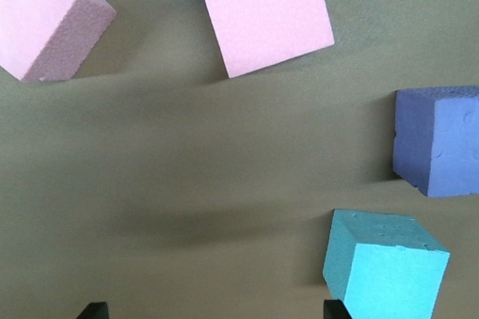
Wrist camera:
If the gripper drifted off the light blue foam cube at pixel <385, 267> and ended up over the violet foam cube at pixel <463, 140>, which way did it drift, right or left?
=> Right
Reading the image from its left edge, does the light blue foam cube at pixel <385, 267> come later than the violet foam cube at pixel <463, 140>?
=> No
